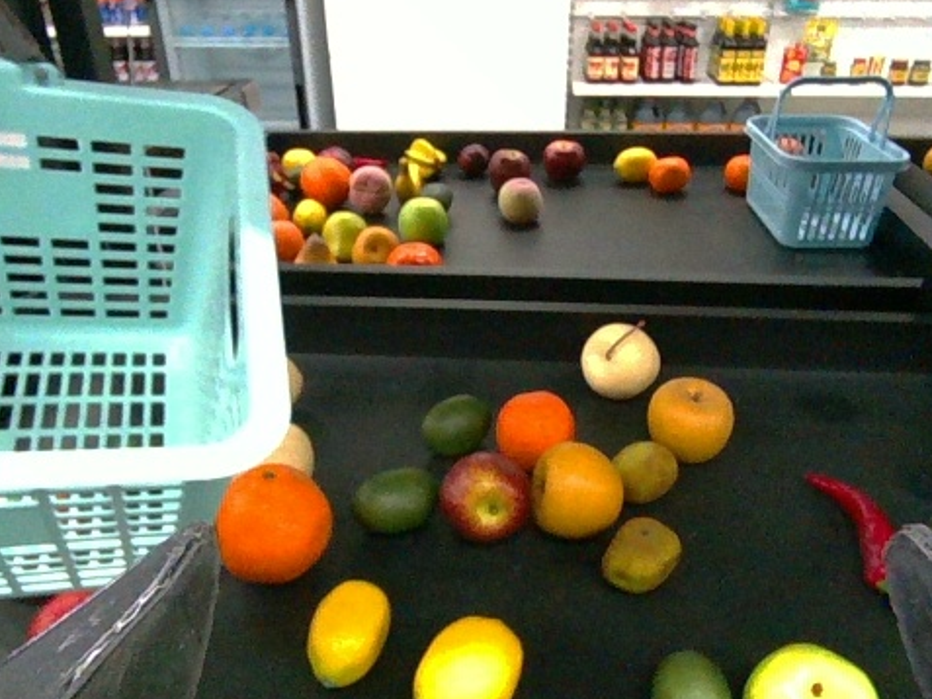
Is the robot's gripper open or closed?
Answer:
The gripper is open.
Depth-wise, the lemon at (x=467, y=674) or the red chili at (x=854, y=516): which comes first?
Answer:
lemon
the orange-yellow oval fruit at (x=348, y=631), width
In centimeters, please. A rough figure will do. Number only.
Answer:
6
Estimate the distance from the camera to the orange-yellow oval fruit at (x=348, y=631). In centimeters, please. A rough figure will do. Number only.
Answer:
57
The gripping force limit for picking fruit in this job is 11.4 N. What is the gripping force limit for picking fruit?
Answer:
The gripping force limit is 11.4 N.
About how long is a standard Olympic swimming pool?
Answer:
A standard Olympic swimming pool is 50 metres long.
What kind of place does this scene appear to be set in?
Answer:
A grocery store produce display
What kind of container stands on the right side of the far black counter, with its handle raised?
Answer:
Basket
